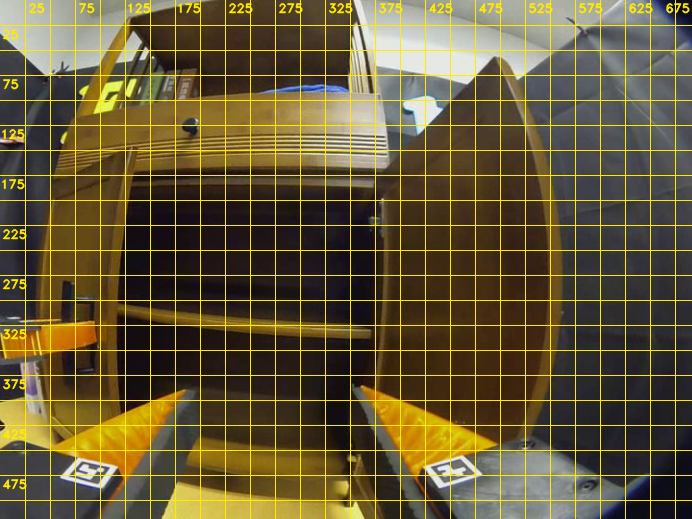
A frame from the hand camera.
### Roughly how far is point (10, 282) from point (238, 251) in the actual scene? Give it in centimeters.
86.0 cm

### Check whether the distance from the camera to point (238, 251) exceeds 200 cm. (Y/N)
N

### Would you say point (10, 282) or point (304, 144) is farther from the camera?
Point (10, 282)

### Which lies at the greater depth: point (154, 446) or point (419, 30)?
Point (419, 30)

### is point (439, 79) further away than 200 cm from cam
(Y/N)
N

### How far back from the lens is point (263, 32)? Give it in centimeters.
64.8 cm

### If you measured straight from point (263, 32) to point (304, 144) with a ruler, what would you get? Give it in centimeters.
56.1 cm

